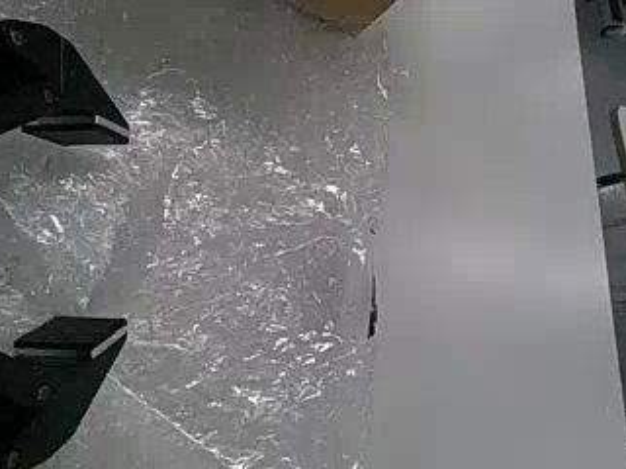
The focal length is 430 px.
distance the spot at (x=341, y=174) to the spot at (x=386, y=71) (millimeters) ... 90
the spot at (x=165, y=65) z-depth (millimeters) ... 198
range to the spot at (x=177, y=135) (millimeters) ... 195
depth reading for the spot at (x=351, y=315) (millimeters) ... 229
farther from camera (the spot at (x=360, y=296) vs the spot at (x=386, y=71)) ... spot at (x=386, y=71)
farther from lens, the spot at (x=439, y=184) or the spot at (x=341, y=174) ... spot at (x=439, y=184)
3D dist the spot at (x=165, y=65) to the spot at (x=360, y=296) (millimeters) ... 153
